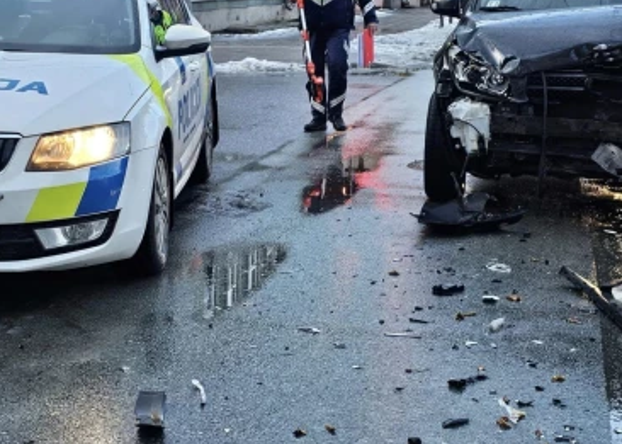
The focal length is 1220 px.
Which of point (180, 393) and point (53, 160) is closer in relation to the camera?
point (180, 393)

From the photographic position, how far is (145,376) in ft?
14.7

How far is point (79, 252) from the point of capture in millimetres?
5290

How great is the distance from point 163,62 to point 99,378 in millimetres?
2520

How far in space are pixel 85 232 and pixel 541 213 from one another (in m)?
3.34

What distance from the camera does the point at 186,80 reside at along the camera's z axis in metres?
7.09

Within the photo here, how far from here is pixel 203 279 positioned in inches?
233

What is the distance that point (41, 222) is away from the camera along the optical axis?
514 cm

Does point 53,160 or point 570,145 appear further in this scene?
point 570,145

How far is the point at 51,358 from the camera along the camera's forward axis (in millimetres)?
4689

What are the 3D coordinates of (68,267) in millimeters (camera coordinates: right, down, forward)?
(-1050, 198, 5325)

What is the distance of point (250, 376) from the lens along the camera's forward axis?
4.48 meters

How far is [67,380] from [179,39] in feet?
8.26

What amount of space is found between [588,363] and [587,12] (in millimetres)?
3000

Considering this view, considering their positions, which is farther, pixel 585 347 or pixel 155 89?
pixel 155 89

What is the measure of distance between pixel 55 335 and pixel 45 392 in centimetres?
69

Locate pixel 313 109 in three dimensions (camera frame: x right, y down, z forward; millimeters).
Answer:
(25, -1075, 11676)

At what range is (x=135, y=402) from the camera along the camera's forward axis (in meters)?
4.21

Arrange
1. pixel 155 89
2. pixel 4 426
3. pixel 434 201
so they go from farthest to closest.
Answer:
pixel 434 201
pixel 155 89
pixel 4 426

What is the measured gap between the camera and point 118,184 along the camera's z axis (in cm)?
537

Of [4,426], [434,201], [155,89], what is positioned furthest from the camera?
[434,201]

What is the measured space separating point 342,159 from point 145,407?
6.03 meters

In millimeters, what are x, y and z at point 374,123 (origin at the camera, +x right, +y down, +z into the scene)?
(656, -1014, 12537)
